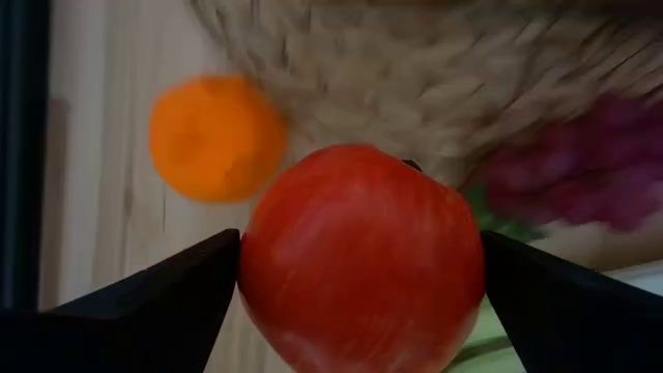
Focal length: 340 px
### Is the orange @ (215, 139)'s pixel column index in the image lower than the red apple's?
yes

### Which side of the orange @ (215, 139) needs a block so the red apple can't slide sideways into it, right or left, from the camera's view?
right

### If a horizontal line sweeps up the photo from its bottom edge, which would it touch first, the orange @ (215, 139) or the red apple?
the red apple

